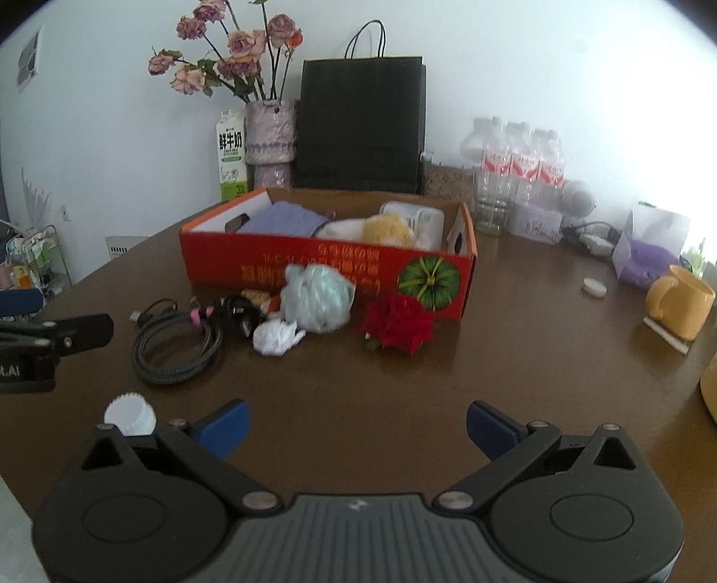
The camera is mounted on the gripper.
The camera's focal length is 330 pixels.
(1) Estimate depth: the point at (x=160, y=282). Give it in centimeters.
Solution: 39.1
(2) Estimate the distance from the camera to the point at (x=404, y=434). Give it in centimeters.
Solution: 21.4
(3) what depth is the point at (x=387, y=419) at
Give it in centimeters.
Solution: 22.4
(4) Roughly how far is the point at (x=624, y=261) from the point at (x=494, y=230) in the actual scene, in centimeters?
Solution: 25.4
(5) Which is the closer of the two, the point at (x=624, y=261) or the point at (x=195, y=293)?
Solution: point at (x=195, y=293)
